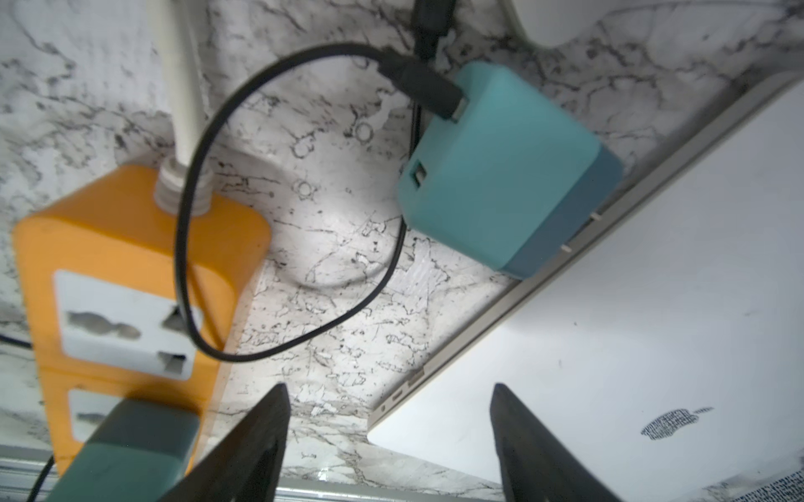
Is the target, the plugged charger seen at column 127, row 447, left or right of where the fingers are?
Left.
